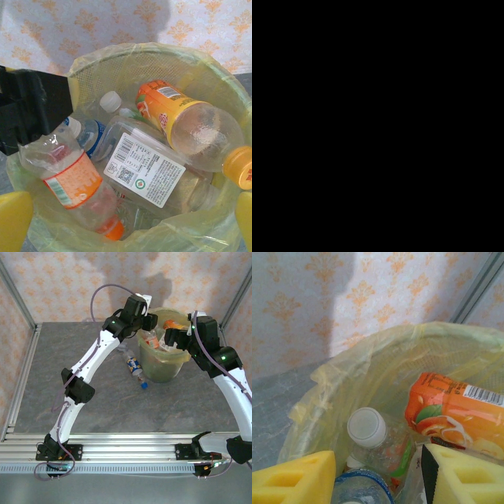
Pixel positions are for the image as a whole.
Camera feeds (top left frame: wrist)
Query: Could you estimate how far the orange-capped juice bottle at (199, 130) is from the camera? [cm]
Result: Close to 19.2 centimeters.
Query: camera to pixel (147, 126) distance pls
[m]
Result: Around 0.270 meters.
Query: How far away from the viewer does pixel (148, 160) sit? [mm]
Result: Its depth is about 244 millimeters.
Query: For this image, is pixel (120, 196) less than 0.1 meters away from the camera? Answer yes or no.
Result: No.
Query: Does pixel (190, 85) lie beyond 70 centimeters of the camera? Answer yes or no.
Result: No.
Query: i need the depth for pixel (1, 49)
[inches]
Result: That's 22.1 inches.
